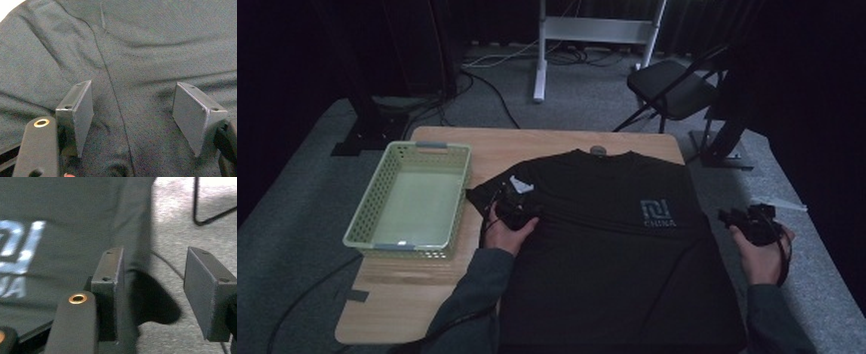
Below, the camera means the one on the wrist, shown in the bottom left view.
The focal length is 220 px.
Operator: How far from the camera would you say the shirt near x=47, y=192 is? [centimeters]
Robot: Depth: 23.5 centimeters.
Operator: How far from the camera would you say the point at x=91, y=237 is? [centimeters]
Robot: Depth: 19.7 centimeters.
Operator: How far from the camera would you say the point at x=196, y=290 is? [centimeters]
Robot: Depth: 8.9 centimeters.
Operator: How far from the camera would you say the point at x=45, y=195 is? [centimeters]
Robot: Depth: 23.3 centimeters.
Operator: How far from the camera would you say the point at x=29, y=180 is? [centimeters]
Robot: Depth: 25.0 centimeters.
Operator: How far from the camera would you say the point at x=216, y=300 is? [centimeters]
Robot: Depth: 7.2 centimeters.
